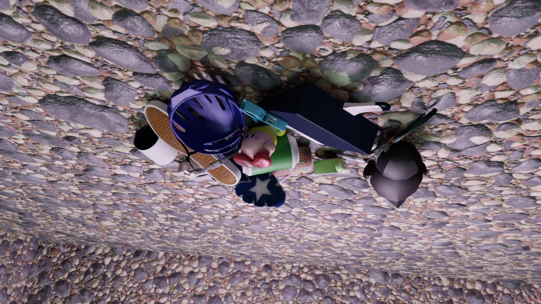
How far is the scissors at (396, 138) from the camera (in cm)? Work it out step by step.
Opposite edges: (364, 162), (436, 110)
True span across the line of sight ≈ 20.1 cm
Apparent span = √((436 − 364)² + (162 − 110)²) = 89 px
Focal length ≈ 390 px
Depth = focal length × true span / apparent span = 390 × 20.1 / 89 = 88.1 cm
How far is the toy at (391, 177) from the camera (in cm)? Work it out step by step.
Opposite edges: (375, 190), (420, 154)
True span across the line of sight ≈ 14.3 cm
Apparent span = √((420 − 375)² + (190 − 154)²) = 58 px
Depth = focal length × true span / apparent span = 390 × 14.3 / 58 = 96.2 cm
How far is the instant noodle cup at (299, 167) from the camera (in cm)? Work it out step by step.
Opposite edges: (273, 171), (311, 171)
True span across the line of sight ≈ 10.4 cm
Apparent span = 311 − 273 = 38 px
Depth = focal length × true span / apparent span = 390 × 10.4 / 38 = 106.7 cm
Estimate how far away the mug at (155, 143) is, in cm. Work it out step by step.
Opposite edges: (136, 131), (171, 161)
True span across the line of sight ≈ 12.9 cm
Apparent span = √((171 − 136)² + (161 − 131)²) = 46 px
Depth = focal length × true span / apparent span = 390 × 12.9 / 46 = 109.4 cm
